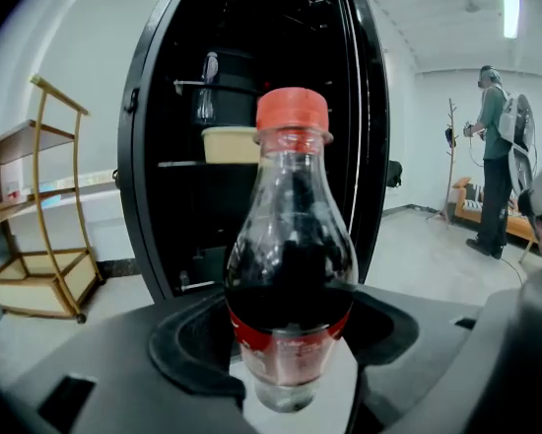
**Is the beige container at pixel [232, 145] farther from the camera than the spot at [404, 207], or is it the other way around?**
The spot at [404, 207] is further away.

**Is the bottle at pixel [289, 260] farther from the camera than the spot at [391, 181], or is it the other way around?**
The spot at [391, 181] is further away.

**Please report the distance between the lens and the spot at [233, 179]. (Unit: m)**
Roughly 0.454 m.

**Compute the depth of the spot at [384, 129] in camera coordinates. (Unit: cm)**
Maybe 19.5 cm.

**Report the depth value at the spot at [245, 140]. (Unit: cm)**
I'd say 19.3 cm.

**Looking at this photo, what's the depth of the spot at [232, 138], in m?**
It's about 0.188 m away.

